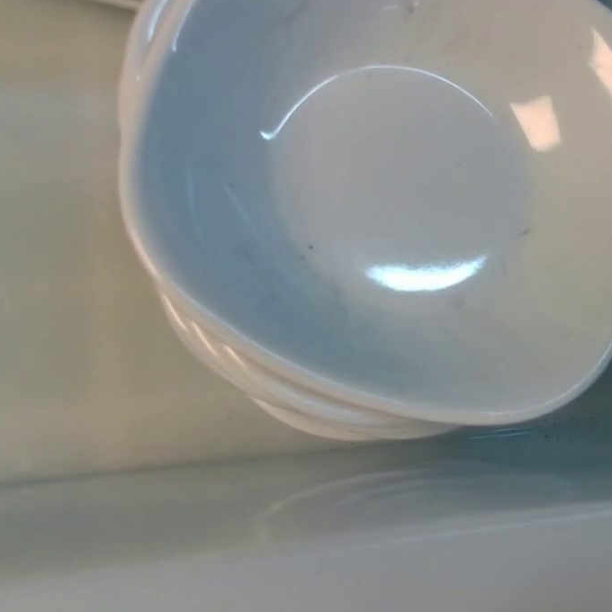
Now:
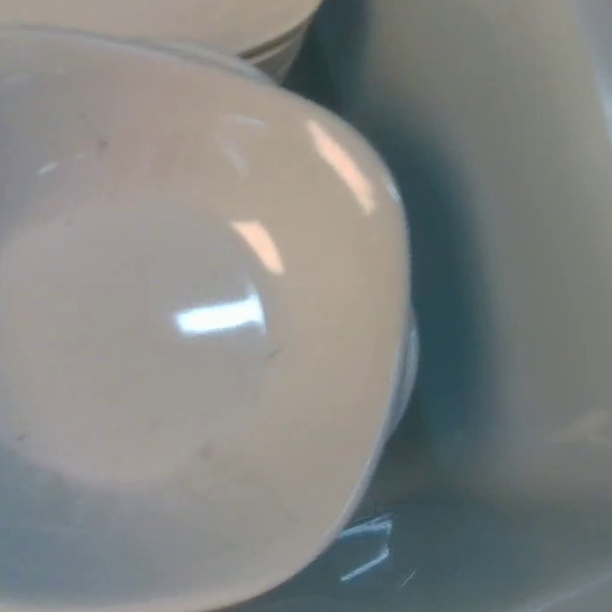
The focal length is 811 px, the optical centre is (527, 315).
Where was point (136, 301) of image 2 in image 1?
[417, 157]
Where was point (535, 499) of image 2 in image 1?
out of view
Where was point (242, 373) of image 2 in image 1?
[495, 240]
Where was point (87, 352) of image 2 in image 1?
[371, 192]
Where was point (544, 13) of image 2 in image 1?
out of view
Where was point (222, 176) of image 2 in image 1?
[510, 60]
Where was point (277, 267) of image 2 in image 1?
[541, 152]
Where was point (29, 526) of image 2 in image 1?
[306, 325]
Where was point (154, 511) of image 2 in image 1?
[406, 341]
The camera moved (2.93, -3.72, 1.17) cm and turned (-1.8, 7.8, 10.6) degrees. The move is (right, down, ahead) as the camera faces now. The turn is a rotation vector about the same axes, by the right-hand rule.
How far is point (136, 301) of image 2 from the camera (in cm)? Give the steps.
Same point in image 1: (417, 157)
Lens distortion: small
Without the rotation = (417, 157) rotated by (1.8, -7.8, -10.6) degrees = (270, 159)
Disparity in y = 159 - 301 = -142 px
Pixels from centre = 159 - 315 = -156 px
Depth = (focal length * move down - pixels from centre * move ahead) / disparity = (811 * (-3.72) - (-156) * 1.17) / (-142) = (-3016.92 - (-182.52)) / (-142) = -2834.4 / (-142) = 20.0 cm
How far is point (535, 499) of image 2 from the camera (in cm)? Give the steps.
Same point in image 1: out of view, so can't triangulate
Depth: about 24.4 cm
